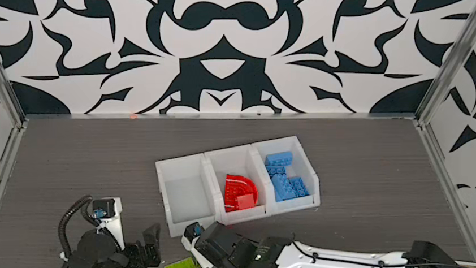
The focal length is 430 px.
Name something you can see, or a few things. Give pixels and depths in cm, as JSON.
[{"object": "blue lego brick studs", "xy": [274, 163], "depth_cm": 110.4}]
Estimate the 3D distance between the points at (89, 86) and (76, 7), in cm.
23.8
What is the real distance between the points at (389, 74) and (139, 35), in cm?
69.2
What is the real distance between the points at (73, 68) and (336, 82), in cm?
72.7
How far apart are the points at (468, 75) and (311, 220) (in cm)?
56.2
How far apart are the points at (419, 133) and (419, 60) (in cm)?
22.2
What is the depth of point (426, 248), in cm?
50.3
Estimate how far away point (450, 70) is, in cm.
113.6
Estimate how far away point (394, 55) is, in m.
1.152
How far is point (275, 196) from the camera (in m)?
1.005
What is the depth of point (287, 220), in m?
1.019
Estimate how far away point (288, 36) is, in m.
1.096
